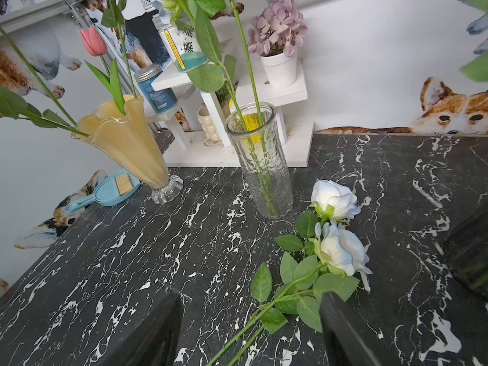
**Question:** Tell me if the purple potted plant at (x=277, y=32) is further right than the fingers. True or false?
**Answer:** True

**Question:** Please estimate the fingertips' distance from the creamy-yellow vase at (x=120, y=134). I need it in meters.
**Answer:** Around 0.421 m, I'd say.

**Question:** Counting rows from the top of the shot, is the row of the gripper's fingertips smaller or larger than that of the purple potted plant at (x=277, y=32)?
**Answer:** The row number is larger for the gripper's fingertips.

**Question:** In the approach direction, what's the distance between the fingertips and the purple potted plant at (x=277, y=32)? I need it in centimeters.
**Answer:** About 32.8 cm.

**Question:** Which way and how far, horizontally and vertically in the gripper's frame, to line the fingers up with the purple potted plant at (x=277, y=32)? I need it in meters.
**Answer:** You'd move 0.038 m to the right and 0.145 m up.

